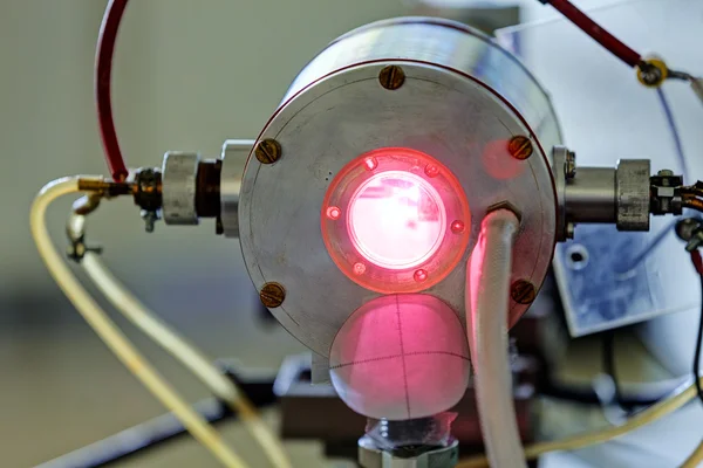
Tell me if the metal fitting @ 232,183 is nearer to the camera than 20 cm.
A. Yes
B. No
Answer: B. No
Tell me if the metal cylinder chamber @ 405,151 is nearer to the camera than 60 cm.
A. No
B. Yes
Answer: B. Yes
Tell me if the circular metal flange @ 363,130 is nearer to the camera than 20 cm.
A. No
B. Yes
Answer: A. No
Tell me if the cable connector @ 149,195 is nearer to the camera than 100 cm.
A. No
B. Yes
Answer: B. Yes
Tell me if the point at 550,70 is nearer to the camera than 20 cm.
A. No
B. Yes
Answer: A. No
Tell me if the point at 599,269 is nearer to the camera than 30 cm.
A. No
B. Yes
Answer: A. No
